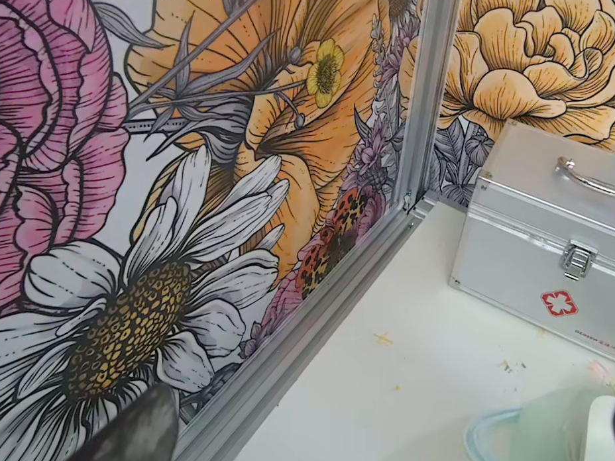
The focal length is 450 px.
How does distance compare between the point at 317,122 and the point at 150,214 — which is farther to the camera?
the point at 317,122

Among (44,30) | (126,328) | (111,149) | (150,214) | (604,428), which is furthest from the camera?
(604,428)

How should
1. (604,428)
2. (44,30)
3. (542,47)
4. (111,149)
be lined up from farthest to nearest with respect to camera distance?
(542,47)
(604,428)
(111,149)
(44,30)

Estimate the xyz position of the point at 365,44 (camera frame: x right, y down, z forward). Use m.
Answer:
(0.061, -0.187, 0.456)

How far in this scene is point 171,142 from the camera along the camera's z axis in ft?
1.06

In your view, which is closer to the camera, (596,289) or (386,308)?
(596,289)

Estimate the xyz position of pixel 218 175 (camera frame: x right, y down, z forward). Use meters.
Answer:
(-0.067, -0.043, 0.374)

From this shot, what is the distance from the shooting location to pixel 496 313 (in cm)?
52.7

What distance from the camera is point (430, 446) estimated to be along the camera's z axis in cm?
43.0

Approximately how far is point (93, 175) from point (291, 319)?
34.4 cm

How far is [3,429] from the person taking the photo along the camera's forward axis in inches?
13.10

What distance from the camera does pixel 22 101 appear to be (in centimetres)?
24.3

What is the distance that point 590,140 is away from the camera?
51.1cm

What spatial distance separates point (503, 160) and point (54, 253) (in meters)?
0.41

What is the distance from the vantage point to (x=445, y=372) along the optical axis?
1.572ft

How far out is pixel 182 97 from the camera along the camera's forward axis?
0.31 meters

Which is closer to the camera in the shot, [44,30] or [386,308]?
[44,30]

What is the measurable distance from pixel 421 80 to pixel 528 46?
0.15 meters

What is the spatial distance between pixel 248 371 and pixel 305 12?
0.37 metres

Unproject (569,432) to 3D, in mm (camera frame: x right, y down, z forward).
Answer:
(258, 187, 427)

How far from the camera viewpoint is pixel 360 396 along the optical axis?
0.47m

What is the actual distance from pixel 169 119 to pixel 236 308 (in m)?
0.22

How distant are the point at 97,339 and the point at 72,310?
36 millimetres
